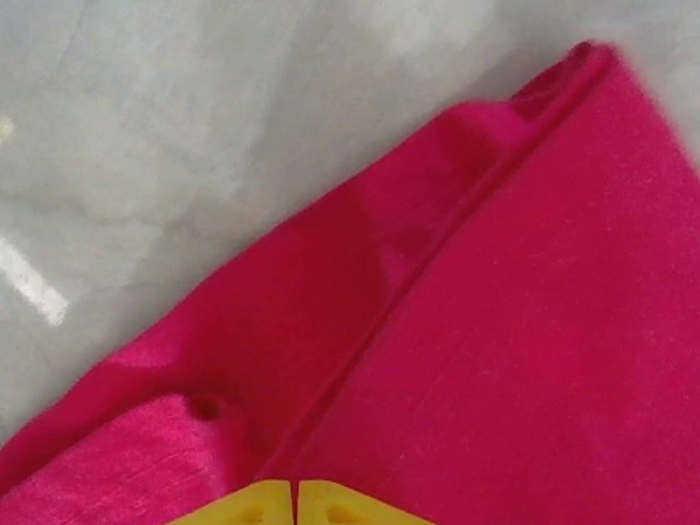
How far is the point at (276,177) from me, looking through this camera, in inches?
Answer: 5.3 inches
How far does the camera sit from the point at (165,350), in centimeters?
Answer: 13.8 centimeters
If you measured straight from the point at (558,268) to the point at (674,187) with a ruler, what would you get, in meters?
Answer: 0.028 meters
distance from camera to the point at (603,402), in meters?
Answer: 0.151 meters
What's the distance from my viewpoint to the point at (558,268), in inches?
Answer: 5.5 inches
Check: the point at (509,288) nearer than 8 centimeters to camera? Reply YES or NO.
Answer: NO
